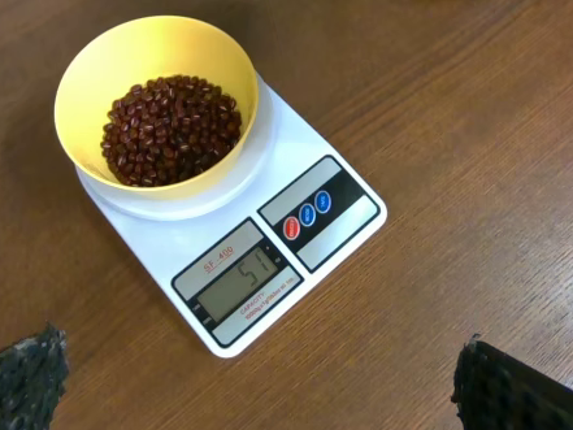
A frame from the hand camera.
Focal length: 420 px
Measure the sideways offset of the white scale near (x=242, y=244) from the jaws.
Left by 1.6 centimeters
In which lateral direction, left or right, does the pale yellow bowl near (x=164, y=46) sit relative to the gripper?
Left
In camera terms, does the TCP go up or down to point at the pale yellow bowl near (x=164, y=46)?
Up
Tell me the along-axis distance from the gripper's tips to the pale yellow bowl near (x=164, y=46).
About 23.0 centimeters
